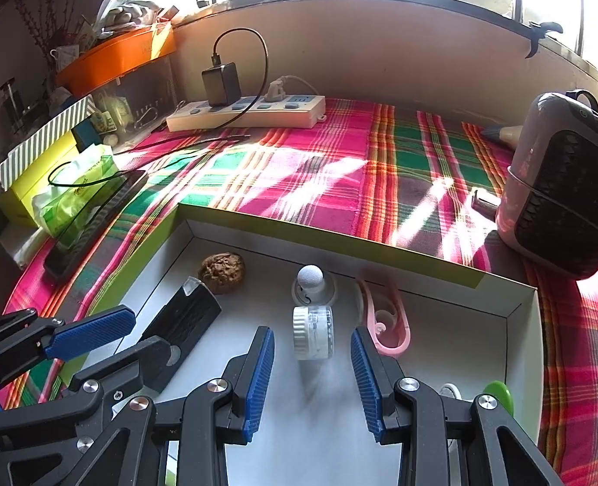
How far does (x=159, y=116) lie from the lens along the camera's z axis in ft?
1.55

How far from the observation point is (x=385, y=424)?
0.199 feet

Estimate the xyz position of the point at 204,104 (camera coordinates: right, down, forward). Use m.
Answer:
(-0.162, -0.239, 0.394)

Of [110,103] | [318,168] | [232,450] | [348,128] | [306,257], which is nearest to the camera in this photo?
[232,450]

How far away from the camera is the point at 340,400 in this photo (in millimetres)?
116

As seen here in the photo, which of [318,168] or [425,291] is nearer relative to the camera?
[425,291]

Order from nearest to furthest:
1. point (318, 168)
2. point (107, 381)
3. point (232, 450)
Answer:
point (107, 381) → point (232, 450) → point (318, 168)

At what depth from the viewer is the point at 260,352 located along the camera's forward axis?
95mm

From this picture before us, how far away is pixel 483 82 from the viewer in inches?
12.17

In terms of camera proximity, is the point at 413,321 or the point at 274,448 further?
the point at 413,321

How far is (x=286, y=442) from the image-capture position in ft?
0.34

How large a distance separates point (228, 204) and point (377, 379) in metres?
0.19

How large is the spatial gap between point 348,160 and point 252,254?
0.15m

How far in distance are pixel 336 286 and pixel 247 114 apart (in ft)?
0.96

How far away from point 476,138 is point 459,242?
0.25 meters

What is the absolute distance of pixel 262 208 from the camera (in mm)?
218

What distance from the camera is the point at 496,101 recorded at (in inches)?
12.56

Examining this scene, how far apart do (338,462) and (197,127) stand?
1.437 feet

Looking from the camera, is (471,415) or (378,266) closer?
(471,415)

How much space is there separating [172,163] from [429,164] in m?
0.30

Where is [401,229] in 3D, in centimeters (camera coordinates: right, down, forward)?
(7.7, -1.1, 19.2)

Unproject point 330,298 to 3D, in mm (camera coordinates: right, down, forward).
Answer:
(17, 30, 142)

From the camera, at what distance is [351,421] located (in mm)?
108
